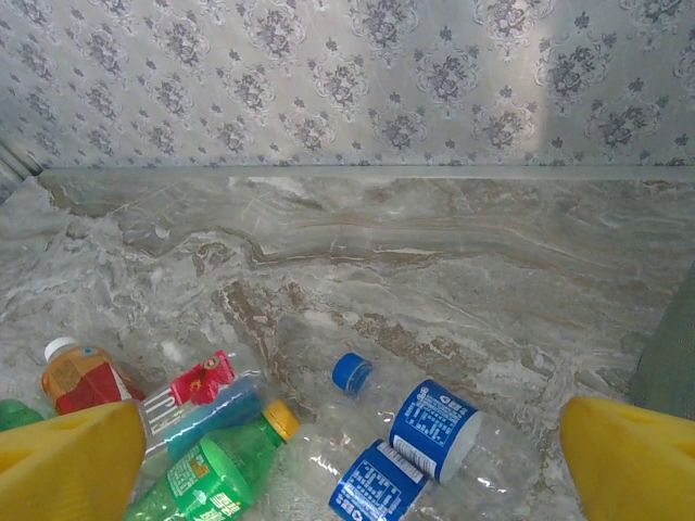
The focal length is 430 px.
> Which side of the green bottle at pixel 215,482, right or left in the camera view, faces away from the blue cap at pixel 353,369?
left
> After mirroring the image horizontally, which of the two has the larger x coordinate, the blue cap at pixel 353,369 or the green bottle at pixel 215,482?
the green bottle
